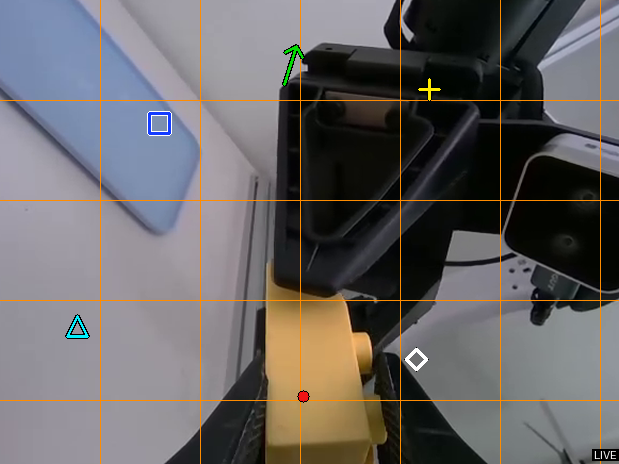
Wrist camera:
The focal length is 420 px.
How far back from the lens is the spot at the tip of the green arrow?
~79.6cm
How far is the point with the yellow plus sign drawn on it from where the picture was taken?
~14.6cm
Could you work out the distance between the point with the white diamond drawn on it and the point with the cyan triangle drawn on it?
~90.1cm
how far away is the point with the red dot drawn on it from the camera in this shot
~8.0cm
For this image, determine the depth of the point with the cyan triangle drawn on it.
~36.8cm
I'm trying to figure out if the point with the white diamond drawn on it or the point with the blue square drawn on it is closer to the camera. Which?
the point with the blue square drawn on it
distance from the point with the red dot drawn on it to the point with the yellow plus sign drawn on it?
~11.4cm
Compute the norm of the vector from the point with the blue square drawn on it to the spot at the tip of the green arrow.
~31.6cm
